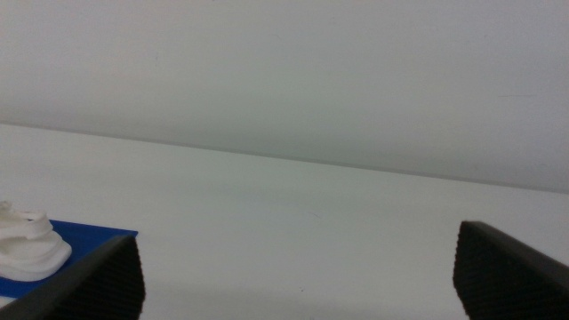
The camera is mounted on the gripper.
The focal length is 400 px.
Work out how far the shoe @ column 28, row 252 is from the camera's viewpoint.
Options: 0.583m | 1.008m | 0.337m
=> 0.337m
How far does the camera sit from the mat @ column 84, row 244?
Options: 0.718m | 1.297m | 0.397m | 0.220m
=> 0.397m
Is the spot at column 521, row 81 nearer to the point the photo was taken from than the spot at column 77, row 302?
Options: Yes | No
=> No
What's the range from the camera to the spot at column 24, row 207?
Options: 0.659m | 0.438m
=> 0.438m
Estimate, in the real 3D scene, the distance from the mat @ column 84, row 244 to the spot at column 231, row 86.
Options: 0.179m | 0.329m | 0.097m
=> 0.329m
